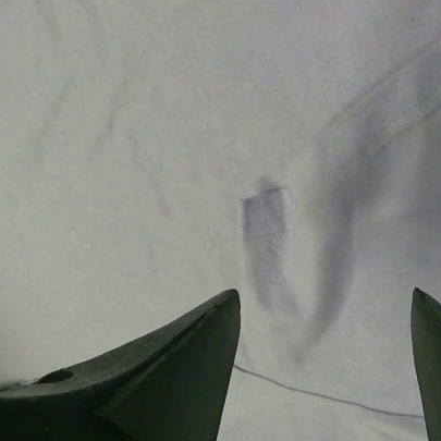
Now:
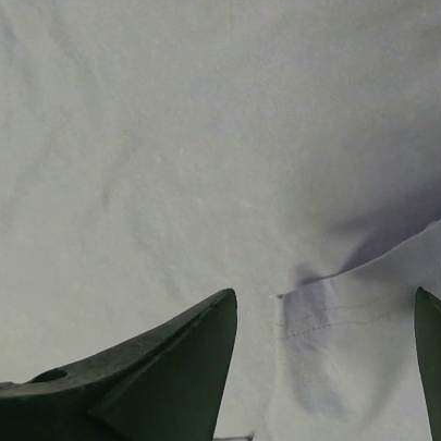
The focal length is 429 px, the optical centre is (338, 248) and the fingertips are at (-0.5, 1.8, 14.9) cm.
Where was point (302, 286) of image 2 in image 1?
[263, 194]
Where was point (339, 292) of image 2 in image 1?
[294, 199]
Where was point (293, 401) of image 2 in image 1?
[255, 300]
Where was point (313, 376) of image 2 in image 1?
[273, 278]
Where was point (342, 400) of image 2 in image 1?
[297, 299]
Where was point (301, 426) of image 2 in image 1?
[265, 327]
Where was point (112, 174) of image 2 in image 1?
[115, 104]
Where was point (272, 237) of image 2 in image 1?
[239, 152]
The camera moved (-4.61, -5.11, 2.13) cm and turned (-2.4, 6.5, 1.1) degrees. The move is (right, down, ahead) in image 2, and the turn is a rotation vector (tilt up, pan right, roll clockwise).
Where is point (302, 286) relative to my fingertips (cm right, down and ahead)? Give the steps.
In image 1: (263, 194)
Lens distortion: small
Without the rotation = (263, 194) rotated by (2.4, -6.5, -1.1) degrees = (210, 176)
Parallax in y = 176 - 286 = -110 px
Pixels from centre = 176 - 248 = -72 px
Depth = (focal length × move down - pixels from centre × move ahead) / parallax = (429 × (-5.11) - (-72) × 2.13) / (-110) = (-2192.19 - (-153.36)) / (-110) = -2038.83 / (-110) = 18.5 cm
Right of the camera = (x - centre x) × depth / focal length = (302 - 338) × 18.5 / 429 = -1.6 cm
Down from the camera = (y - centre y) × depth / focal length = (286 - 248) × 18.5 / 429 = 1.6 cm
From the fingertips = (right, down, depth) - fingertips = (-1.6, 1.6, 18.5) - (-0.5, 1.8, 14.9) = (-1.1, -0.2, 3.6) cm
Is that point where the fingertips would close? no
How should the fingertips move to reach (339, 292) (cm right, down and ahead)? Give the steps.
In image 1: (294, 199)
Lens distortion: small
Without the rotation = (294, 199) rotated by (2.4, -6.5, -1.1) degrees = (242, 181)
Parallax in y = 181 - 292 = -111 px
Pixels from centre = 181 - 248 = -67 px
Depth = (focal length × move down - pixels from centre × move ahead) / parallax = (429 × (-5.11) - (-67) × 2.13) / (-111) = (-2192.19 - (-142.71)) / (-111) = -2049.48 / (-111) = 18.5 cm
Right of the camera = (x - centre x) × depth / focal length = (339 - 338) × 18.5 / 429 = 0.0 cm
Down from the camera = (y - centre y) × depth / focal length = (292 - 248) × 18.5 / 429 = 1.9 cm
From the fingertips = (right, down, depth) - fingertips = (0.0, 1.9, 18.5) - (-0.5, 1.8, 14.9) = (0.5, 0.1, 3.6) cm
Is that point where the fingertips would close? no
